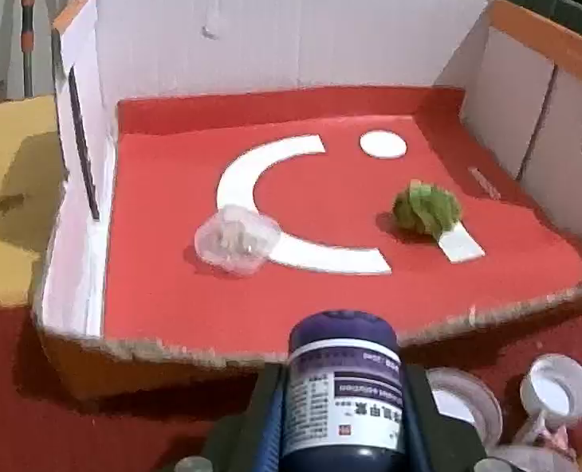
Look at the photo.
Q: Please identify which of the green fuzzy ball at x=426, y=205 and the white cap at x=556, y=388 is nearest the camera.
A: white cap
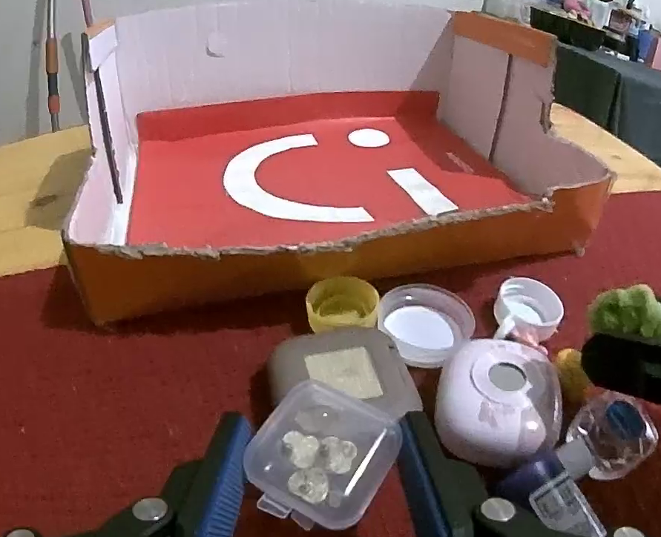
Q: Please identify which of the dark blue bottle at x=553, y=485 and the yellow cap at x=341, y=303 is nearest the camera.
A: dark blue bottle
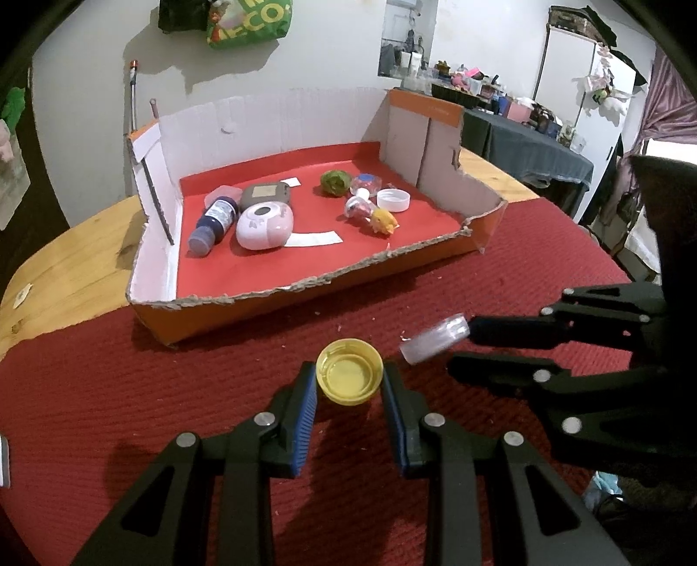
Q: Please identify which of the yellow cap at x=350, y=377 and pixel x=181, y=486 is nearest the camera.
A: pixel x=181, y=486
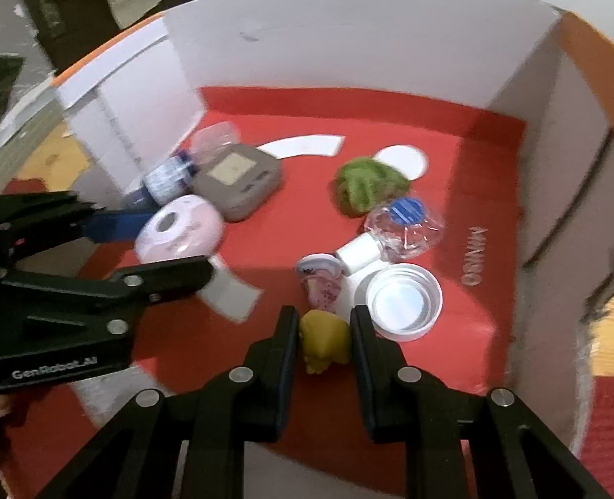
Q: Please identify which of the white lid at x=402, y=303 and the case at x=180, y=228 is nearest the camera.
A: white lid
